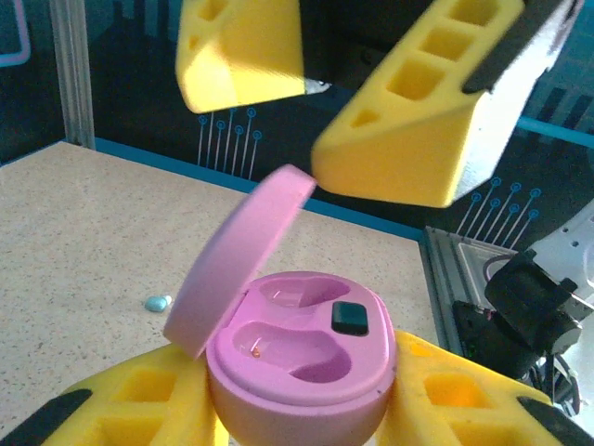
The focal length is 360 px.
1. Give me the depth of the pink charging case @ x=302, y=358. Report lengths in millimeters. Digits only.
69
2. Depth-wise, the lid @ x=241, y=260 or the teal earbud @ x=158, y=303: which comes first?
lid
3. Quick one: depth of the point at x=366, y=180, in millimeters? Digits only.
88
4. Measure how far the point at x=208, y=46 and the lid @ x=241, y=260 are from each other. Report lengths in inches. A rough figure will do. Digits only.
3
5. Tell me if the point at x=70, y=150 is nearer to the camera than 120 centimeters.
Yes
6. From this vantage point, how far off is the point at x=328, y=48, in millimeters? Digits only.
157
